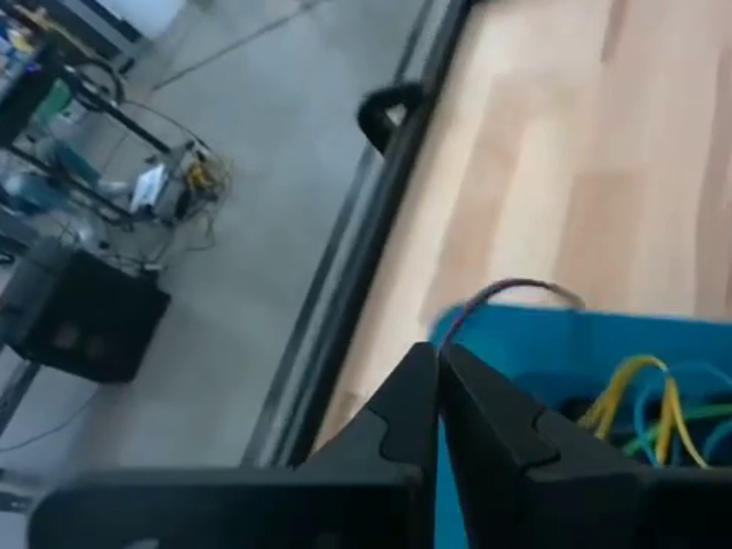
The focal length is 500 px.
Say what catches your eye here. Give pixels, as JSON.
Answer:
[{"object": "thin pale rubber band", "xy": [520, 282]}]

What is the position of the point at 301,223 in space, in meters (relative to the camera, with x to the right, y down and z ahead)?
(-0.270, -0.215, 2.110)

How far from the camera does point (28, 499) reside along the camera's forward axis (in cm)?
239.6

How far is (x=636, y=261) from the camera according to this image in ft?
0.845

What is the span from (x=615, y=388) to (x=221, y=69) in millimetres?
4091

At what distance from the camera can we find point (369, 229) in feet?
1.277

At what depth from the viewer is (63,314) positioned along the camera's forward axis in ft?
7.165

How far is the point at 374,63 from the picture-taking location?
7.880 feet

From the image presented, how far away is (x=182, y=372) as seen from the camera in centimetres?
211.2

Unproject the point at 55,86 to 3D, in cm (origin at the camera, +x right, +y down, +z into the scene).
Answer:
(-164.4, -100.0, 270.8)

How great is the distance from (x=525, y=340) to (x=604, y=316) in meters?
0.053

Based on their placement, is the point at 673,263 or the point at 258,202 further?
the point at 258,202

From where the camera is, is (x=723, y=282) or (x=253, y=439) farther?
(x=253, y=439)

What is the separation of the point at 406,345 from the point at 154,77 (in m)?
5.180

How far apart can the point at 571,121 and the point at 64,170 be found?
3261 millimetres

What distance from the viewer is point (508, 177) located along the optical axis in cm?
34.5

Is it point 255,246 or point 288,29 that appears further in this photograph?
point 288,29

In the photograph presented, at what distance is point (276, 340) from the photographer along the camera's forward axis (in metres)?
1.829
